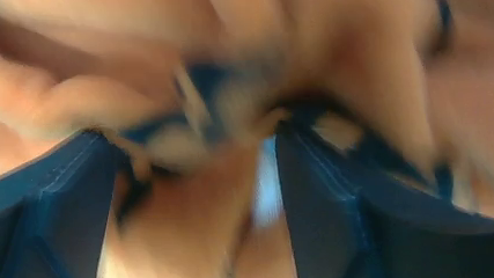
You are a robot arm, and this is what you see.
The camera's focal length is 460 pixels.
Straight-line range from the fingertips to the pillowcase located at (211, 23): 1.5 inches.
